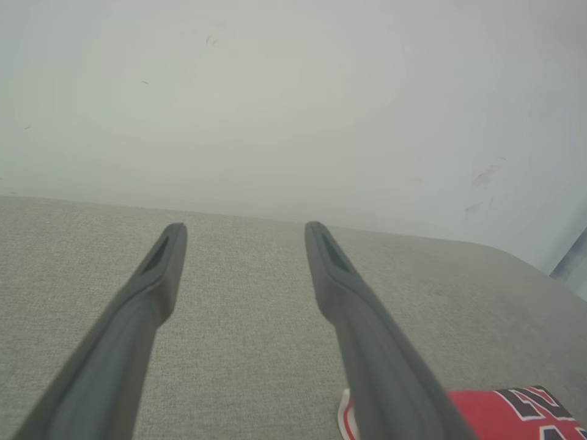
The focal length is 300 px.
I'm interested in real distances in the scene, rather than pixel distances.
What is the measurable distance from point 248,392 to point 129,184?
0.525 meters

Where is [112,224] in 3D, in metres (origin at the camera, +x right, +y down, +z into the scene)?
(-0.237, 0.006, 0.368)

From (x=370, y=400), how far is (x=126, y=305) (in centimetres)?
5.6

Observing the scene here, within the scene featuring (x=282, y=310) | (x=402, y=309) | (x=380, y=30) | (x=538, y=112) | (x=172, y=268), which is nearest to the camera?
(x=172, y=268)

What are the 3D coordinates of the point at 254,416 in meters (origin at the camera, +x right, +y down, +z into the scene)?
(-0.027, 0.139, 0.213)

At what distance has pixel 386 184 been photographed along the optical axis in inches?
30.38

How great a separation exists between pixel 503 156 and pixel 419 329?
69.9cm

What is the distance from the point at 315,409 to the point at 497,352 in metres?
0.233

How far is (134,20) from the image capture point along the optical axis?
18.29 inches

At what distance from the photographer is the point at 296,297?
33.2 centimetres

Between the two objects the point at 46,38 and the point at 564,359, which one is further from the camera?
the point at 46,38

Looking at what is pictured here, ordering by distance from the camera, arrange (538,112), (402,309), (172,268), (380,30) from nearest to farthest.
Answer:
(172,268) → (402,309) → (380,30) → (538,112)

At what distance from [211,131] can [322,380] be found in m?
0.498

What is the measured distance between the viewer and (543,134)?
838mm

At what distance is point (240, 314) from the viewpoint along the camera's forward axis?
28.8 centimetres

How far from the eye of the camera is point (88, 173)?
1.849 ft

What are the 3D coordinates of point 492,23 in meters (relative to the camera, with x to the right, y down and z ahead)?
(0.422, -0.418, 0.650)

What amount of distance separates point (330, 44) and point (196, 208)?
0.436m

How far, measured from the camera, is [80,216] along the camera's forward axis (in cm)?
36.9

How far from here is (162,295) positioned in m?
0.075

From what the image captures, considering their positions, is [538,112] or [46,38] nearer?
[46,38]

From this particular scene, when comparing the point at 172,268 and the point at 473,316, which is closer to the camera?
the point at 172,268

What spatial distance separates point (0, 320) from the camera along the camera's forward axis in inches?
8.20
